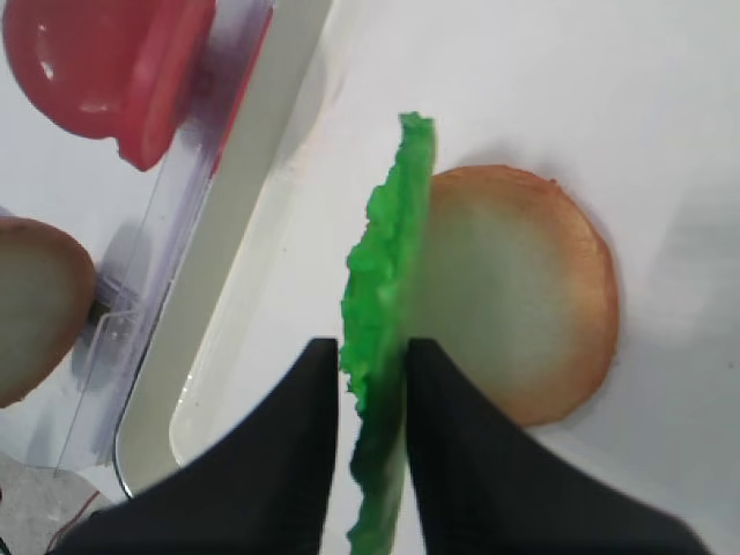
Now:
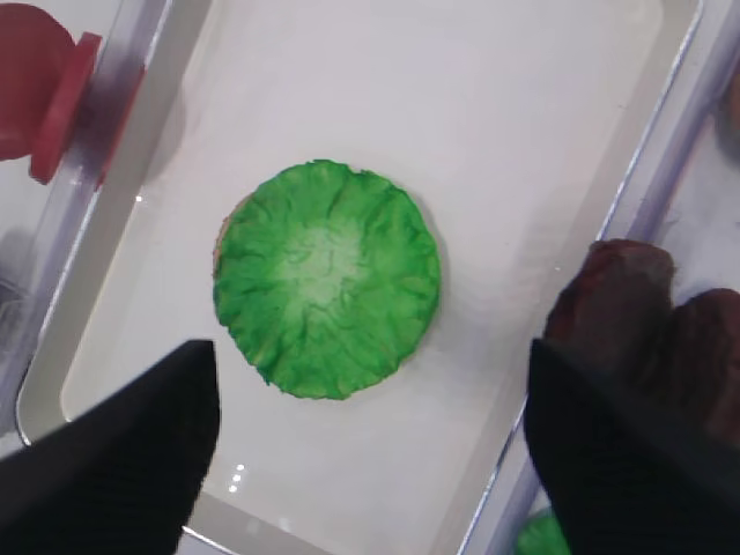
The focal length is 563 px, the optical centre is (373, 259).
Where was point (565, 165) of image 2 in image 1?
out of view
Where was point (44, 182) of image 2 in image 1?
[142, 167]
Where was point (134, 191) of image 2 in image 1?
[260, 179]
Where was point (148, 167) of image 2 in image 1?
[276, 147]
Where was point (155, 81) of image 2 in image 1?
[286, 29]
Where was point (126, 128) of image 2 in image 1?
[247, 96]
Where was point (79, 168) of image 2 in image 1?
[196, 149]
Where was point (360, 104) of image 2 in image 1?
[583, 46]
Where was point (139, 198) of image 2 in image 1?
[265, 189]
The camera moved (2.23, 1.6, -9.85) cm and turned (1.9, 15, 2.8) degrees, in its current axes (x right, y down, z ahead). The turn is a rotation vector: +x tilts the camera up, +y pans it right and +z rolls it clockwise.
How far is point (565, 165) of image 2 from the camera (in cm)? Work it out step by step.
Match in image 1: out of view, so can't triangulate
Depth ≈ 29.4 cm
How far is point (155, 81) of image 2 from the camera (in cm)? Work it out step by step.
Match in image 1: (286, 29)
Lens distortion: small
Without the rotation = (286, 29) rotated by (-1.9, -15, -2.8) degrees = (115, 41)
Shift in x = 115 - 155 = -40 px
Pixels from centre = 115 - 373 = -258 px
Depth = (focal length · move right - pixels from centre · move ahead) / shift = (563 · 2.23 - (-258) · (-9.85)) / (-40) = (1255.49 - 2541.3) / (-40) = -1285.81 / (-40) = 32.1 cm
